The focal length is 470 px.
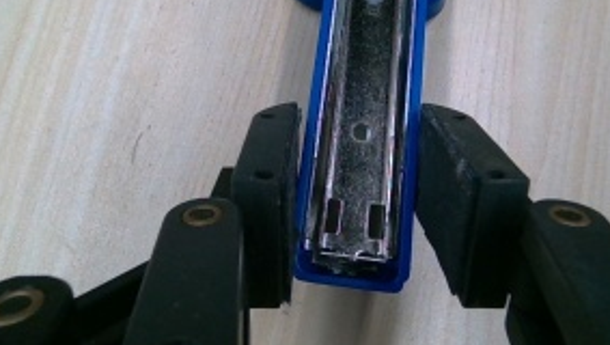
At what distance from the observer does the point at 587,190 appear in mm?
134

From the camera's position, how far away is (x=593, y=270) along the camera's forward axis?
6.0cm

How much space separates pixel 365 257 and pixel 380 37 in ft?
0.156

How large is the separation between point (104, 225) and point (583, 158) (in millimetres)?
140

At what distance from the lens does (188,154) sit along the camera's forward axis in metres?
0.137

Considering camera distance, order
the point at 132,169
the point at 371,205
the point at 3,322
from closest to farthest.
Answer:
the point at 3,322 → the point at 371,205 → the point at 132,169

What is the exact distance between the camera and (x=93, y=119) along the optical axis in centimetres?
14.0

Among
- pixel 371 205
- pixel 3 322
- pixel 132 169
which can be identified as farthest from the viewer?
pixel 132 169

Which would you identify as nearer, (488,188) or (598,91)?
(488,188)

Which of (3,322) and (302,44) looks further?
(302,44)

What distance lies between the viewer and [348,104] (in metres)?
0.098

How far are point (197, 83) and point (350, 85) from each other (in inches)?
2.38

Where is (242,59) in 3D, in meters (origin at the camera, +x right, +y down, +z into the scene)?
(-0.019, -0.035, 0.143)

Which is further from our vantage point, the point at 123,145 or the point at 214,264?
the point at 123,145

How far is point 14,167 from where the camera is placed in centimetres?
13.7

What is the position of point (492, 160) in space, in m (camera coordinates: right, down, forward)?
(0.031, -0.002, 0.077)

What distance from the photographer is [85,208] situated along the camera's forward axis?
0.440ft

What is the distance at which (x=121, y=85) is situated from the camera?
142 millimetres

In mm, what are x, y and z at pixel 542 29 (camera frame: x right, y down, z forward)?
(77, -46, 145)

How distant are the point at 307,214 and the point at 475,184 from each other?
3.3 cm

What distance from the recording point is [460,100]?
140 millimetres

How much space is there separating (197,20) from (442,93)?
80 millimetres
